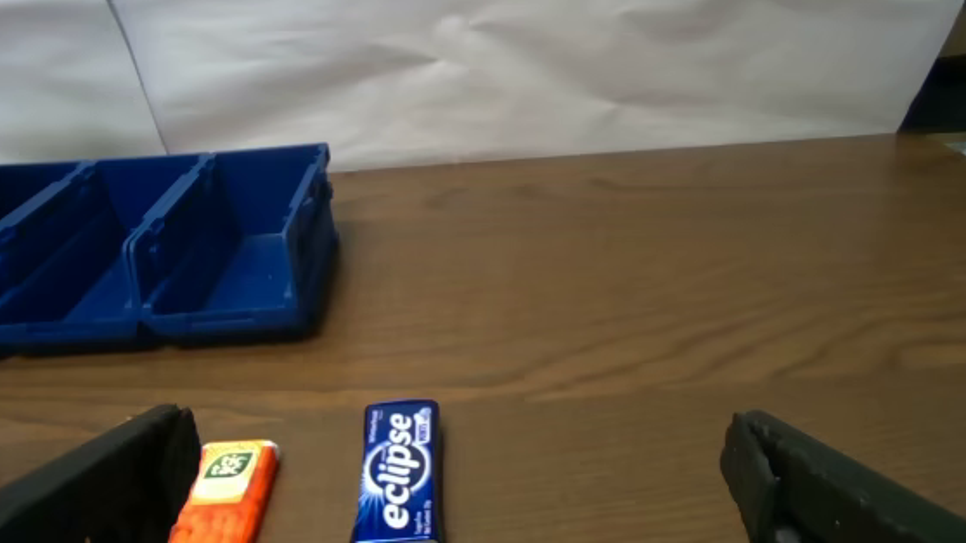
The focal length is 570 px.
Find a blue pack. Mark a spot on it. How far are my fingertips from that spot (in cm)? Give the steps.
Where the fingertips would meet: pixel (467, 411), depth ≈ 9.9 cm
Blue pack: pixel (402, 464), depth ≈ 26.4 cm
Forward = object depth - fingertip depth = 26.4 - 9.9 = 16.5 cm
Right of the fingertips ≈ -3.0 cm
Down from the fingertips ≈ 7.6 cm
Straight-line distance = sqrt(forward^2 + right^2 + down^2) = sqrt(16.5^2 + (-3.0)^2 + 7.6^2) = 18.4 cm
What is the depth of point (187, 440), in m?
0.094
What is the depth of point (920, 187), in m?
0.526
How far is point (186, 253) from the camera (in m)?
0.401
